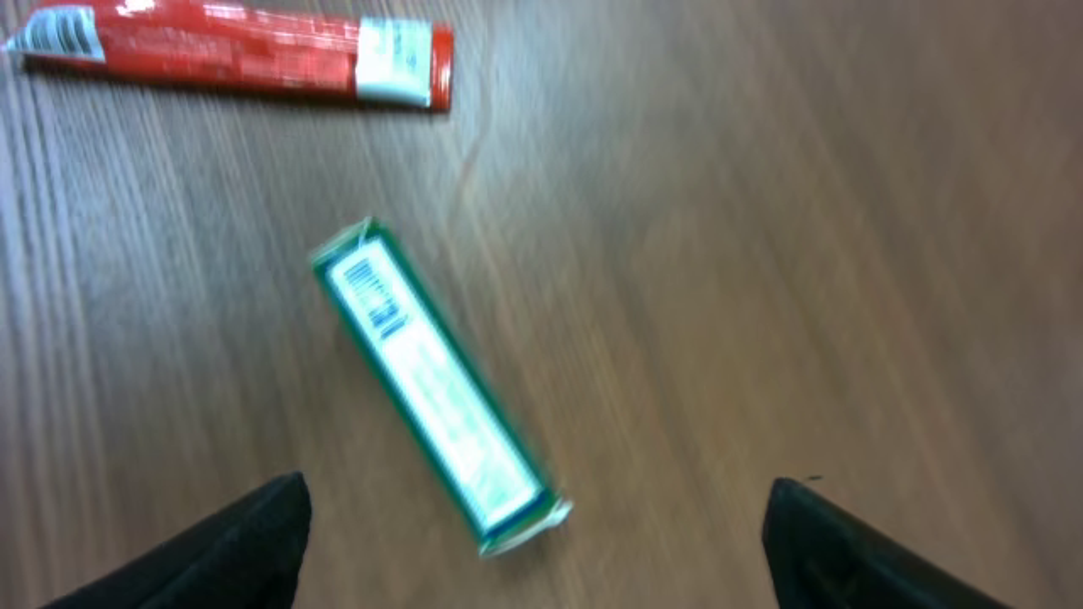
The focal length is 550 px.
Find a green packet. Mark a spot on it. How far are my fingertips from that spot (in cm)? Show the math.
Where the fingertips would meet: pixel (535, 504), depth: about 9.5 cm
Green packet: pixel (510, 501), depth: about 14.3 cm
Ahead = object depth - fingertip depth = 14.3 - 9.5 = 4.8 cm
Right of the fingertips: about -0.7 cm
Down from the fingertips: about 1.7 cm
Straight-line distance = sqrt(ahead^2 + right^2 + down^2) = sqrt(4.8^2 + (-0.7)^2 + 1.7^2) = 5.1 cm
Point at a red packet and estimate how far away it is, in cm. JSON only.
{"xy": [224, 44], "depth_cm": 18.1}
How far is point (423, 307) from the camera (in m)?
0.15
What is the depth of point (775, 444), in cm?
18.6
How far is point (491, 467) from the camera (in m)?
0.14
